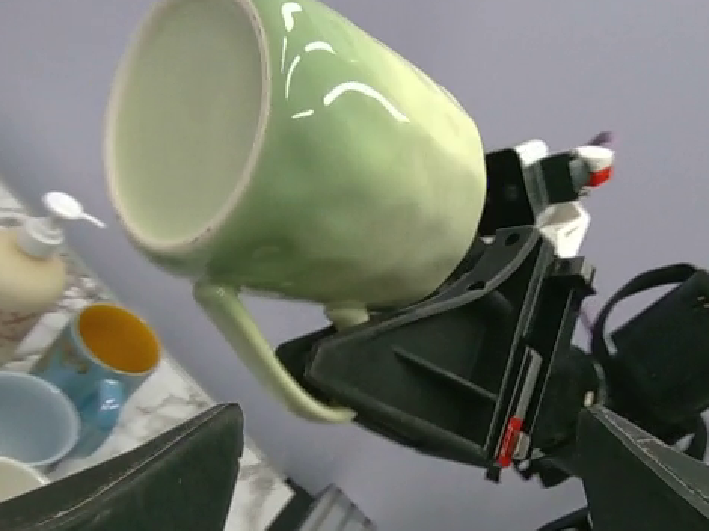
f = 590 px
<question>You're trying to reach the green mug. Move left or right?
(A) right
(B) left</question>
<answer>B</answer>
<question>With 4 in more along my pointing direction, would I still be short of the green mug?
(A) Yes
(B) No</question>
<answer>B</answer>
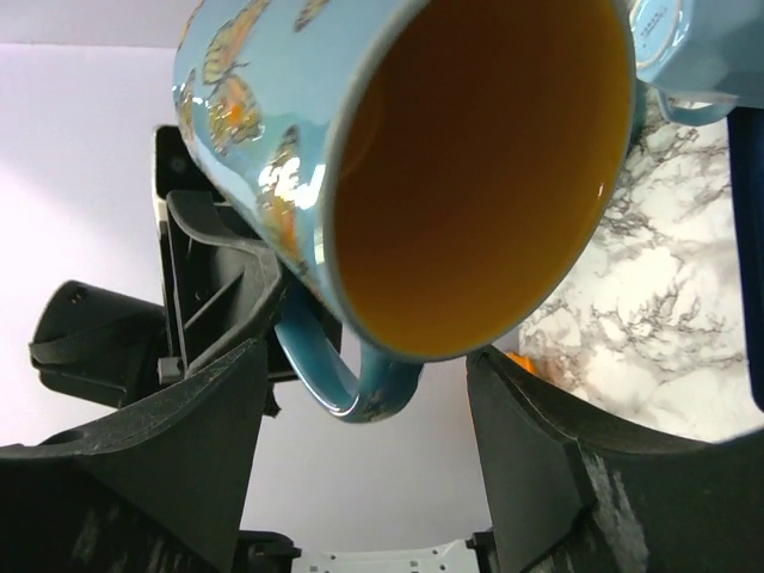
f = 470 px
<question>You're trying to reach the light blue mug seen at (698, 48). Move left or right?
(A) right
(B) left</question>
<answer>A</answer>
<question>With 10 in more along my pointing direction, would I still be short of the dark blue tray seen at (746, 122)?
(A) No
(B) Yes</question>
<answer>A</answer>
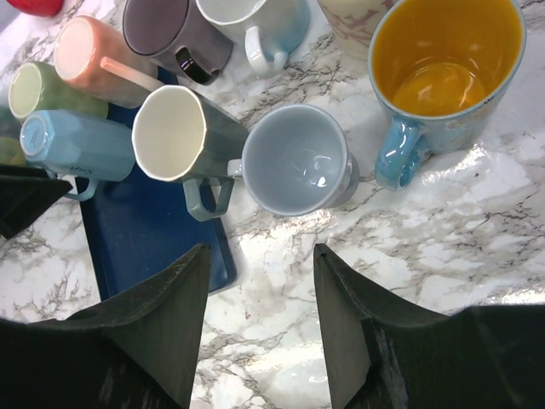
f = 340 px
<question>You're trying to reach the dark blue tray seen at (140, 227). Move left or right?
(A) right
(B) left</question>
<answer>B</answer>
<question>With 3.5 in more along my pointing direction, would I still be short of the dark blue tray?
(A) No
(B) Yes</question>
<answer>B</answer>
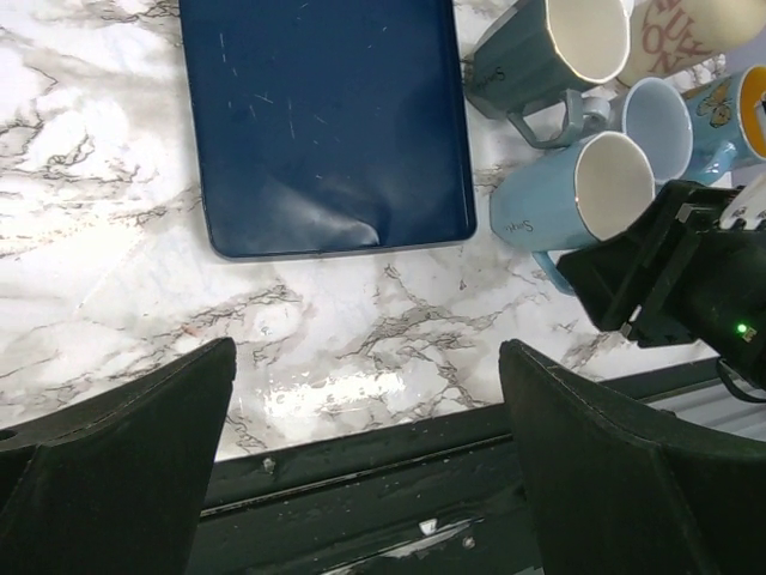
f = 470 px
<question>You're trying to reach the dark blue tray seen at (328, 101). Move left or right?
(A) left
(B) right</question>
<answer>A</answer>
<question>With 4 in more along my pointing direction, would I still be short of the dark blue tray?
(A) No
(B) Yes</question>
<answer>B</answer>
